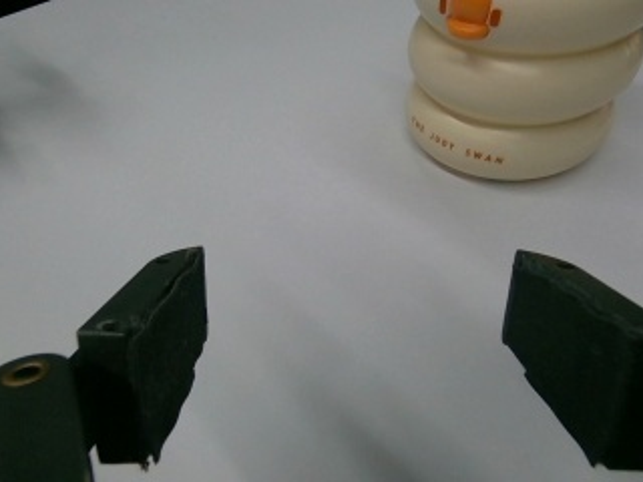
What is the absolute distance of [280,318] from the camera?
0.182 metres

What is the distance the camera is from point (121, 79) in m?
0.346

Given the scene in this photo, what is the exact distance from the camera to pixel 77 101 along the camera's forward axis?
32.9 cm

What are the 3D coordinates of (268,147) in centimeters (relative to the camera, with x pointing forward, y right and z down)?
(26.3, -3.2, -5.6)

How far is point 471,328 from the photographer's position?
16.8 centimetres

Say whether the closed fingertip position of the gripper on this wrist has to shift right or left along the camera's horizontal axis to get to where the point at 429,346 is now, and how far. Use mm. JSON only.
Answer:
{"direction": "right", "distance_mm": 34}

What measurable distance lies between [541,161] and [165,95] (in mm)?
257

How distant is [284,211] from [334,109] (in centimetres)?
9.5

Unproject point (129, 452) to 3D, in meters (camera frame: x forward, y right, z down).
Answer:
(0.069, -0.031, 0.034)

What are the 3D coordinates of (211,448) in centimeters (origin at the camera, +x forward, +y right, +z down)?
(15.0, -3.8, 7.2)

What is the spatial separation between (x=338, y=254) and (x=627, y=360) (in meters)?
0.141

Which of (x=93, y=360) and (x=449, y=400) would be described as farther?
(x=449, y=400)

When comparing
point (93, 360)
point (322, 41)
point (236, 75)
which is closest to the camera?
point (93, 360)

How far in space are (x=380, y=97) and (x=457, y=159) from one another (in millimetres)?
94

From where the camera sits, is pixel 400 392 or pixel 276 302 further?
pixel 276 302

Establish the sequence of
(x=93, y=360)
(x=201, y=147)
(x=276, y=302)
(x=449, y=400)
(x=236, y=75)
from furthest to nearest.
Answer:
(x=236, y=75)
(x=201, y=147)
(x=276, y=302)
(x=449, y=400)
(x=93, y=360)

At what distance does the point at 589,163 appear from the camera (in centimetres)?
22.1

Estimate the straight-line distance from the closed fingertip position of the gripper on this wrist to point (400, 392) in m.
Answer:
0.067

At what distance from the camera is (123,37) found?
0.402 m

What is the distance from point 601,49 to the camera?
16.8 cm

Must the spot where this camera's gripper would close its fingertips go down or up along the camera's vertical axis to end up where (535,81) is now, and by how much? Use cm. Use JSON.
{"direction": "up", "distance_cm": 7.0}

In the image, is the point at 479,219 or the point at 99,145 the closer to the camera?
the point at 479,219

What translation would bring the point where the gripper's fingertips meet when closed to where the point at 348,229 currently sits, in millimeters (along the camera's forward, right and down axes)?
(98, 6, -12)

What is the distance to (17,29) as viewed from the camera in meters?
0.441

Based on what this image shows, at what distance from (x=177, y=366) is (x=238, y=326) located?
0.341 feet

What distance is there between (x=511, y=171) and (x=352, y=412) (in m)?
0.131

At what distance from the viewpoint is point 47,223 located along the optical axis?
24.0cm
